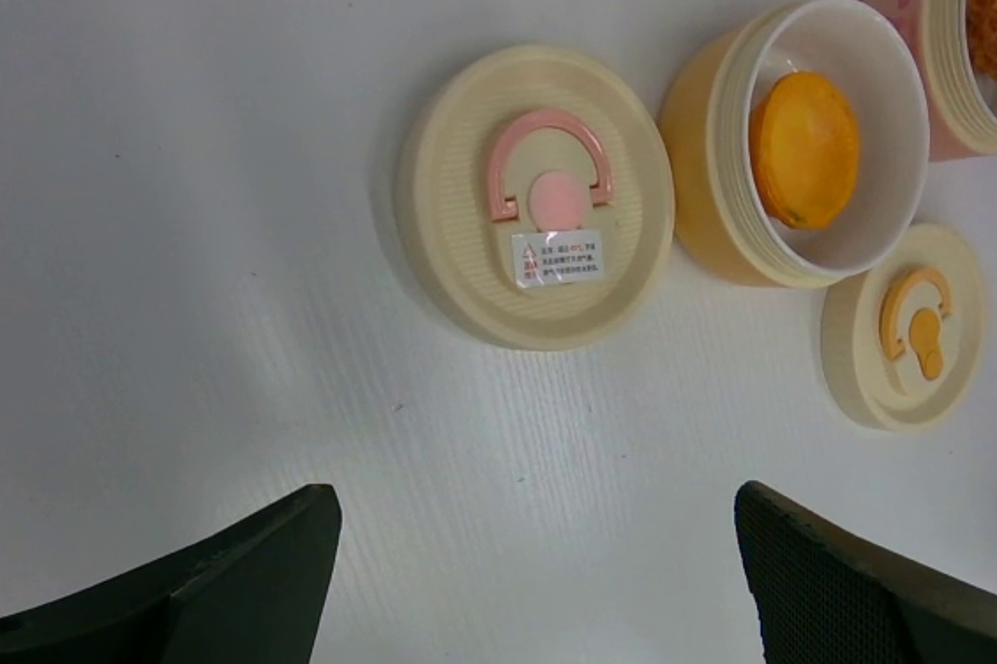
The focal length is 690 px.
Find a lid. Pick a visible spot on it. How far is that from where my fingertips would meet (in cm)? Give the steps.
Where the fingertips would meet: pixel (530, 501), depth ≈ 14.9 cm
Lid: pixel (535, 191), depth ≈ 26.3 cm
Forward = object depth - fingertip depth = 26.3 - 14.9 = 11.4 cm
Right of the fingertips ≈ 0.3 cm
Down from the fingertips ≈ -10.3 cm
Straight-line distance = sqrt(forward^2 + right^2 + down^2) = sqrt(11.4^2 + 0.3^2 + (-10.3)^2) = 15.4 cm
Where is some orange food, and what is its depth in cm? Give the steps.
Location: (805, 147)
Opposite edges: (805, 73), (805, 228)
Apparent span = 228 - 73 = 155 px
Real span ≈ 6.4 cm
Distance from the camera = focal length * real span / apparent span = 690 * 6.4 / 155 = 28.5 cm
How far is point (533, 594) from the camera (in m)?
0.307
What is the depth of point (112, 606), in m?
0.083
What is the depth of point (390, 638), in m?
0.279
